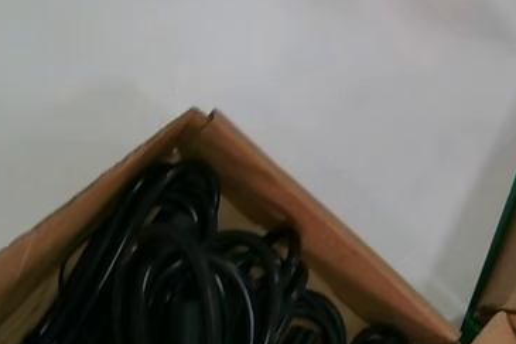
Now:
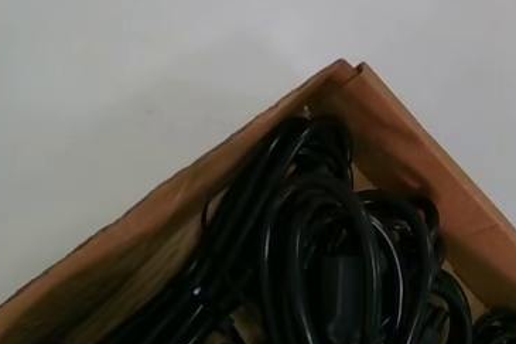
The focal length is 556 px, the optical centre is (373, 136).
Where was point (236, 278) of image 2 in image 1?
[93, 327]
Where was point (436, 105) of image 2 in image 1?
[314, 132]
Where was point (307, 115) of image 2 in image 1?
[175, 158]
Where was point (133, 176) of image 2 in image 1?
out of view
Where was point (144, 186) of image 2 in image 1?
[4, 244]
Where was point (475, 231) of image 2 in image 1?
[340, 256]
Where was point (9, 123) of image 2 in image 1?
out of view
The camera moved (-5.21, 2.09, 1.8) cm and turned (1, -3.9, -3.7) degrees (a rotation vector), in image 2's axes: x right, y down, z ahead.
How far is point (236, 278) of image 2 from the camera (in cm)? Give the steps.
In image 1: (93, 327)
Lens distortion: small
Without the rotation = (93, 327) rotated by (-1, 3.9, 3.7) degrees = (126, 315)
Shift in x = 126 - 236 = -110 px
Pixels from centre = 126 - 373 = -247 px
Depth = (focal length · move right - pixels from centre · move ahead) / shift = (556 · (-5.21) - (-247) · 1.8) / (-110) = (-2896.76 - (-444.6)) / (-110) = -2452.16 / (-110) = 22.3 cm
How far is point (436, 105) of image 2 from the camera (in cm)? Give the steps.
In image 1: (314, 132)
Lens distortion: small
Without the rotation = (314, 132) rotated by (-1, 3.9, 3.7) degrees = (352, 139)
Shift in x = 352 - 436 = -84 px
Pixels from centre = 352 - 373 = -21 px
Depth = (focal length · move right - pixels from centre · move ahead) / shift = (556 · (-5.21) - (-21) · 1.8) / (-84) = (-2896.76 - (-37.8)) / (-84) = -2858.96 / (-84) = 34.0 cm
